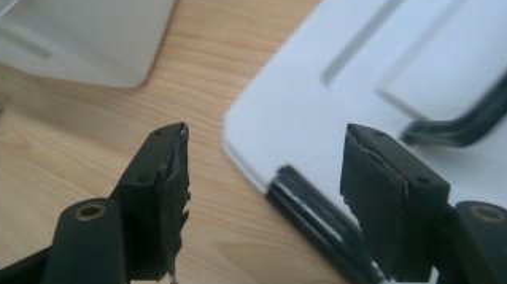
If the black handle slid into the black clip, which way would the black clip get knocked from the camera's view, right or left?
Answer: left
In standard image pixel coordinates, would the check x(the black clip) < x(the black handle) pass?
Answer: yes
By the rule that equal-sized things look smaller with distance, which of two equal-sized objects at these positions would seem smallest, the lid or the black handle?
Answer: the lid
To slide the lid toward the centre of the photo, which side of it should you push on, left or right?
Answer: right
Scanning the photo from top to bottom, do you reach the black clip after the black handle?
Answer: yes
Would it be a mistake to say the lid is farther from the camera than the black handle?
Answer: no
